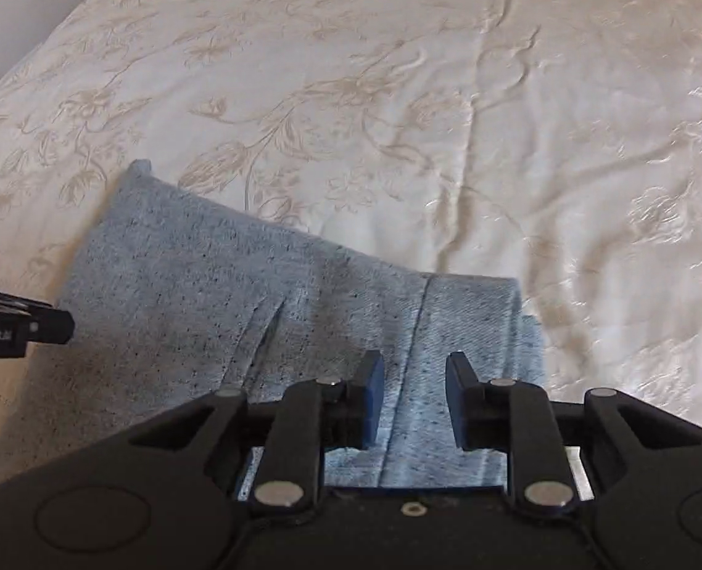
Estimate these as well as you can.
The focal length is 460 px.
Input: Which one's nearer, the bed located at (527,61) or the point at (539,429)? It may not be in the frame, in which case answer "absent".
Output: the point at (539,429)
